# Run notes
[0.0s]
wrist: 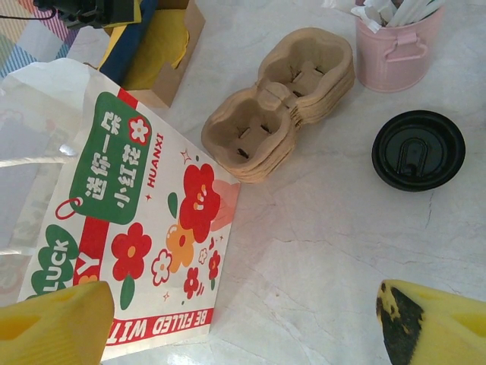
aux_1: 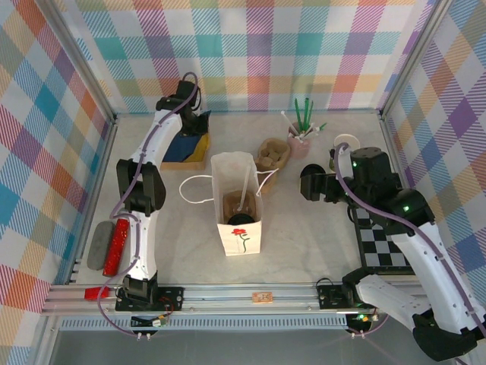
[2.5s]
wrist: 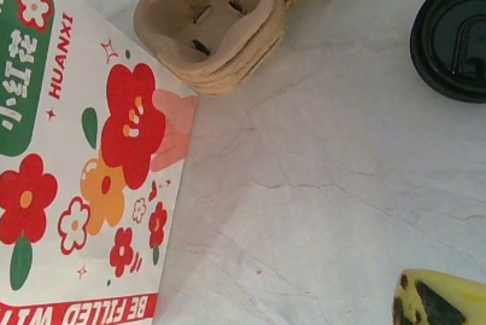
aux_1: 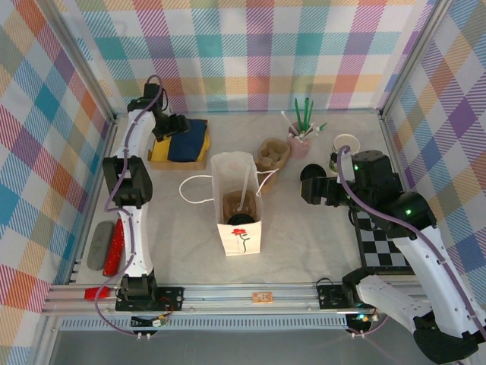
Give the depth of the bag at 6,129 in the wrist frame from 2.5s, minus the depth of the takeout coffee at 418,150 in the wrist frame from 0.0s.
-11.1 cm.
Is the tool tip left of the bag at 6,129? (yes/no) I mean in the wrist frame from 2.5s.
No.
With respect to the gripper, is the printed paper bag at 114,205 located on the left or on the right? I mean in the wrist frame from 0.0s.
Left.
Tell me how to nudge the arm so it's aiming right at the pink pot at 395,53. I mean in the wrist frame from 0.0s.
17.7 cm right and 5.6 cm up.
